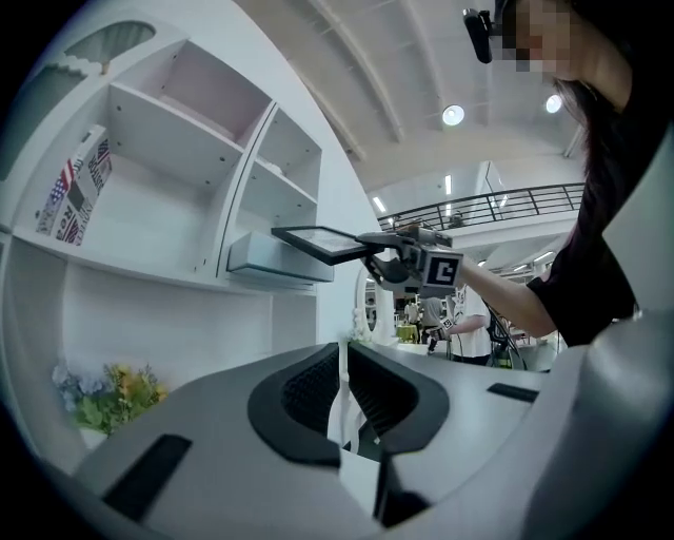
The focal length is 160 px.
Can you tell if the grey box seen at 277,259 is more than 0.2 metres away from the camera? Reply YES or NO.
YES

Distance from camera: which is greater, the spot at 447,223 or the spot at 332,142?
The spot at 447,223

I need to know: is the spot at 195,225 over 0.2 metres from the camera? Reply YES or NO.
YES

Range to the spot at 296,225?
0.59 metres

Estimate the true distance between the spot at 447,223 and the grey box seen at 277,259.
4.89 metres

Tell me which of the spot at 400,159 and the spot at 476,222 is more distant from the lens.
The spot at 400,159

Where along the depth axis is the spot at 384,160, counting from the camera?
4.37 metres

